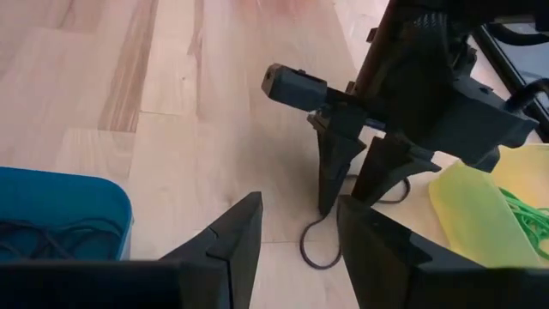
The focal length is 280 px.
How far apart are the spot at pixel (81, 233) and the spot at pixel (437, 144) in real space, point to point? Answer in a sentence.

The spot at pixel (81, 233) and the spot at pixel (437, 144) sit about 8.5 inches from each other.

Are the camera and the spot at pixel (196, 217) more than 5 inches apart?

yes

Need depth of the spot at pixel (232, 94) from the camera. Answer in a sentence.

The scene depth at the spot at pixel (232, 94) is 10.5 inches.

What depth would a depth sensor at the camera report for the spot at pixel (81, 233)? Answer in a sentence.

The range from the camera to the spot at pixel (81, 233) is 6.7 inches.

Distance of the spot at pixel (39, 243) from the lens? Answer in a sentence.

The image puts the spot at pixel (39, 243) at a depth of 6.3 inches.

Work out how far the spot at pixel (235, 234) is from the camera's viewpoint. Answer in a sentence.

Measured from the camera, the spot at pixel (235, 234) is 2.7 inches away.

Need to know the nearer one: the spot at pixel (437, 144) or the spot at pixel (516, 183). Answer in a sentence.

Between the spot at pixel (437, 144) and the spot at pixel (516, 183), the one more in the foreground is the spot at pixel (437, 144).

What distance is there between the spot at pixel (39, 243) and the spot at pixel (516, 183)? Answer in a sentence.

The vector from the spot at pixel (39, 243) to the spot at pixel (516, 183) has a length of 18.0 inches.

